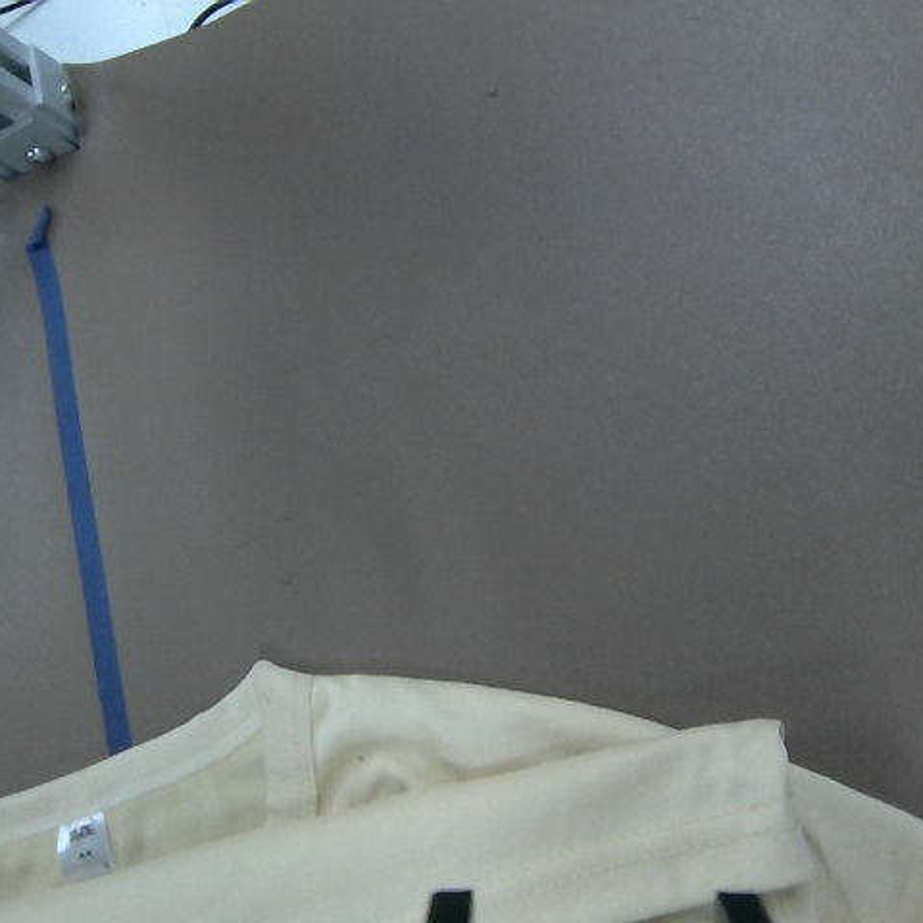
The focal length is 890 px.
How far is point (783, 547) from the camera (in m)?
0.246
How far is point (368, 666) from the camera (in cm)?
27.8
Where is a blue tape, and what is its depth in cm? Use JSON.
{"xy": [112, 697], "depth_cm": 30.4}
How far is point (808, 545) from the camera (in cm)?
24.4
